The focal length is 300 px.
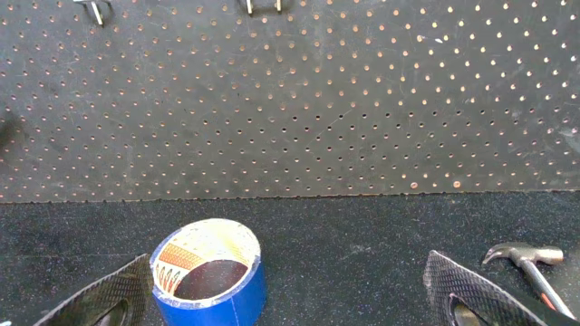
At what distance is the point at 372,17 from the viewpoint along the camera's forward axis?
0.919ft

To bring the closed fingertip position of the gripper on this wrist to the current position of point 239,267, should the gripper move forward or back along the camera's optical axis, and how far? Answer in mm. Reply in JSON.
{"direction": "forward", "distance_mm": 187}

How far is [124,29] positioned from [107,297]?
31.5 cm

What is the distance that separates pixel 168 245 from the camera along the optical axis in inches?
9.83

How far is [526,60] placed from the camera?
28.7 cm

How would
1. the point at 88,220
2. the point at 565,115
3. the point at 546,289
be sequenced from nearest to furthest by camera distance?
1. the point at 546,289
2. the point at 565,115
3. the point at 88,220

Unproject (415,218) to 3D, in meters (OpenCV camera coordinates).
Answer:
(0.141, 0.059, 0.328)

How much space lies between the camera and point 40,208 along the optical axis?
39.5 centimetres

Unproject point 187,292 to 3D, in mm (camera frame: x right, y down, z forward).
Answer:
(-91, 114, 265)

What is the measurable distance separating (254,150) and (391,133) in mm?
158

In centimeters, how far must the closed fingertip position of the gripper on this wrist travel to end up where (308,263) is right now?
19.7

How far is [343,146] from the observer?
34.1cm

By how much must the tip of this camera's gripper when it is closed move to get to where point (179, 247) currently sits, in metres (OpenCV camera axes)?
(-0.097, 0.042, 0.163)

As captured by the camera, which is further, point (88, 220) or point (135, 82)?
point (88, 220)

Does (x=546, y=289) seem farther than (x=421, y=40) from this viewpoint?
No

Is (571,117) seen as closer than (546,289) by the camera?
No

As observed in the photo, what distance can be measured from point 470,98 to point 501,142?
68mm

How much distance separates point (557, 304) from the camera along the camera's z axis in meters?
0.230

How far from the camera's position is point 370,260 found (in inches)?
11.15

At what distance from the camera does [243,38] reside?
298mm

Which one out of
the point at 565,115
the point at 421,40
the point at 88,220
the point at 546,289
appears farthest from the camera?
the point at 88,220

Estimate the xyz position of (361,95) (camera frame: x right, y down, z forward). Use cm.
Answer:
(7.7, -7.5, 31.4)

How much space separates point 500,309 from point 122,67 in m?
0.370

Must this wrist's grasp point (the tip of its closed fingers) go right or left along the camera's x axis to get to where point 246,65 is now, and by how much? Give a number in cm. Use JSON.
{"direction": "left", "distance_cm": 4.5}

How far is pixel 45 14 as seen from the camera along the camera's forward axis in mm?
304

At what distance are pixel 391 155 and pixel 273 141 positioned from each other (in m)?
0.137

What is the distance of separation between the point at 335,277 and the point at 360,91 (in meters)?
0.188
